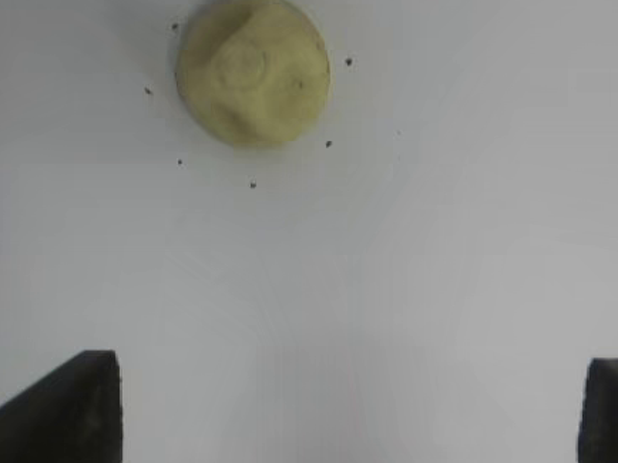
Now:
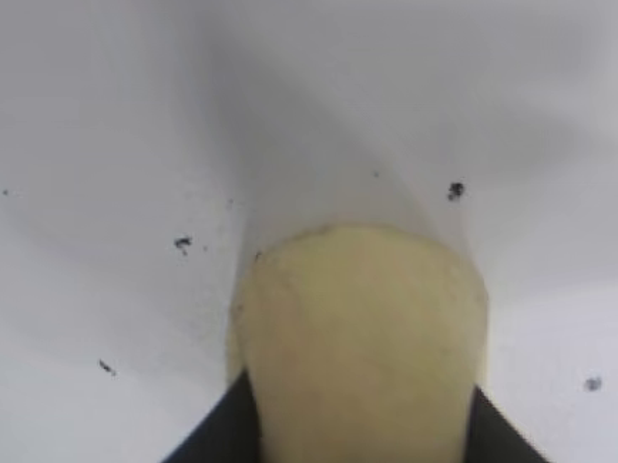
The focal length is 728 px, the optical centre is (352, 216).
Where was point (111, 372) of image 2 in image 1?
[151, 96]
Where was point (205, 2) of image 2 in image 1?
out of view
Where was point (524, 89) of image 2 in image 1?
out of view
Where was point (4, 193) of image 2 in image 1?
[103, 21]
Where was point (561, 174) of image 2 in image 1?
out of view
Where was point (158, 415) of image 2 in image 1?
[173, 114]
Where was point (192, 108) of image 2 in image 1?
out of view
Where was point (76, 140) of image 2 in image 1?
out of view
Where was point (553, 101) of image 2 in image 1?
out of view
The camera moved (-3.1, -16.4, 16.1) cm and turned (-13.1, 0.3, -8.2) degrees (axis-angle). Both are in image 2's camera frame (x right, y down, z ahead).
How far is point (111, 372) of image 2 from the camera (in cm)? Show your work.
In image 1: (151, 96)
Lens distortion: small
Corrected for the turn = (151, 96) rotated by (13.1, -0.3, 8.2) degrees = (165, -116)
Shift in y = -116 − 372 = -488 px
Pixels from centre = -116 − 216 = -332 px
Depth = (focal length × move down − pixels from centre × move ahead) / shift = (728 × (-16.4) − (-332) × 16.1) / (-488) = (-11939.2 − (-5345.2)) / (-488) = -6594 / (-488) = 13.5 cm
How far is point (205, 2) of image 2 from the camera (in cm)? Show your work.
In image 1: out of view, so can't triangulate
Depth by eye ≈ 11.5 cm
